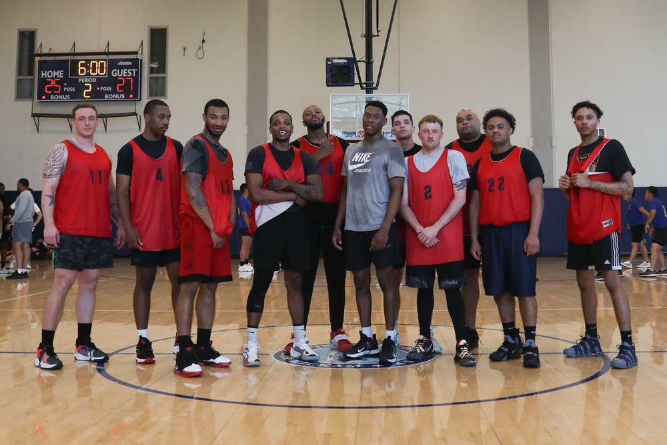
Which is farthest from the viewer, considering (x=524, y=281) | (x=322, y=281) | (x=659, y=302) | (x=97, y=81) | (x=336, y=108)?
(x=97, y=81)

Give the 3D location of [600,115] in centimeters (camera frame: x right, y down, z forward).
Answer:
(200, -80, 439)

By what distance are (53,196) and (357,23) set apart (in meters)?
12.5

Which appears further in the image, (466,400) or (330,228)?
(330,228)

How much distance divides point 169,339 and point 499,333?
2918mm

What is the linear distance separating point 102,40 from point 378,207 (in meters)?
13.8

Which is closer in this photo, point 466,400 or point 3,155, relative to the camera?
point 466,400

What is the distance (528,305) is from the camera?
4.07m

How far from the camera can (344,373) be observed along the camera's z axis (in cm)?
388

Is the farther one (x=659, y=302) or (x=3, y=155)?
(x=3, y=155)

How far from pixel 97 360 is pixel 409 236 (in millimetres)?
2406

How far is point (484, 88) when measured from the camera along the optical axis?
597 inches

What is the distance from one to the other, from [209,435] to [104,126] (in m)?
14.3

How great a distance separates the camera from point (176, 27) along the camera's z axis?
1543 cm

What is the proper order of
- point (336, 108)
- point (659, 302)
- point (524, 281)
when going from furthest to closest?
point (336, 108)
point (659, 302)
point (524, 281)

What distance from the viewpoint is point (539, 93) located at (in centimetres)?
1510

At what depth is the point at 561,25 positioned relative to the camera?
49.5ft

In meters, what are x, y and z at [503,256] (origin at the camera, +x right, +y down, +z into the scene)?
(1.20, 0.24, 4.12)

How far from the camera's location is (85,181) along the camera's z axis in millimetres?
4156

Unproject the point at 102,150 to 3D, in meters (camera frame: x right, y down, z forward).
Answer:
(-1.77, -0.55, 4.48)

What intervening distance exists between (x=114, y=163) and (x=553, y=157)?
1160 centimetres

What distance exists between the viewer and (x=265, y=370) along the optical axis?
3.95 metres

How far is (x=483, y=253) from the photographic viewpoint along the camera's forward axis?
4.23 metres
